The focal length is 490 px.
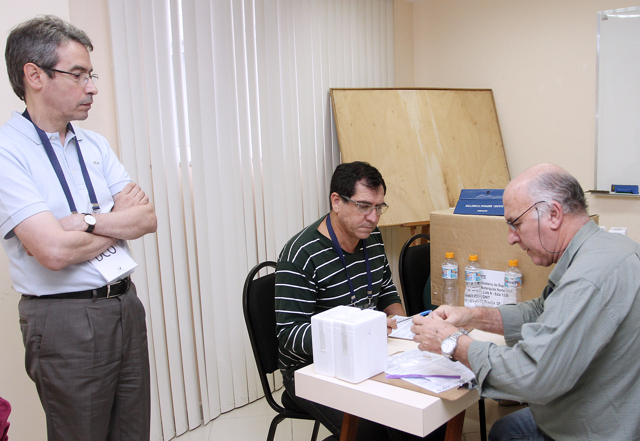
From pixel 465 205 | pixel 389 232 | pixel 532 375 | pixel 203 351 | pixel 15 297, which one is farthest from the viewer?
pixel 389 232

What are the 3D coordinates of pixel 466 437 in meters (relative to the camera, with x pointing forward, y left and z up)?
(2.50, -0.75, -1.11)

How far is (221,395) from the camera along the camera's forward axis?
285cm

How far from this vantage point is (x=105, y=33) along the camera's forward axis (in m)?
2.28

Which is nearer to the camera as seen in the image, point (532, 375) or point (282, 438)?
point (532, 375)

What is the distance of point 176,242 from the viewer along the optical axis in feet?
8.45

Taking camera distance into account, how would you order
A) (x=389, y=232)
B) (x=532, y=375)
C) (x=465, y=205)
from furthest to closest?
(x=389, y=232), (x=465, y=205), (x=532, y=375)

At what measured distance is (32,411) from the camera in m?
2.02

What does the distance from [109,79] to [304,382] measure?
172 centimetres

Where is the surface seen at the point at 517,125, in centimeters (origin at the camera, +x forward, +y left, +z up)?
(382, -154, 74)

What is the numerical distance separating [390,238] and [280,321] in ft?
7.99

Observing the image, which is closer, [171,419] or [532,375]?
[532,375]

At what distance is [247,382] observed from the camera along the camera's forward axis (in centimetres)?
298

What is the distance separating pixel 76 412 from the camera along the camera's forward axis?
1.48 metres

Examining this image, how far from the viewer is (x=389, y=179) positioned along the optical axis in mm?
3480

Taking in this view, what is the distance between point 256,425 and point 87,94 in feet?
6.57

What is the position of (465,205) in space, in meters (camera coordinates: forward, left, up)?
(2.28, -0.68, 0.07)

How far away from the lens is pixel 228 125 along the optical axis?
9.06 ft

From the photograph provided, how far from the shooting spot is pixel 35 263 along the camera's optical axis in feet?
4.79

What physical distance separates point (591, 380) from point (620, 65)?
112 inches

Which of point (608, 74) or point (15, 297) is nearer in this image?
point (15, 297)

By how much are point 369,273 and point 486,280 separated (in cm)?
56

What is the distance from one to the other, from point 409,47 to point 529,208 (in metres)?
3.31
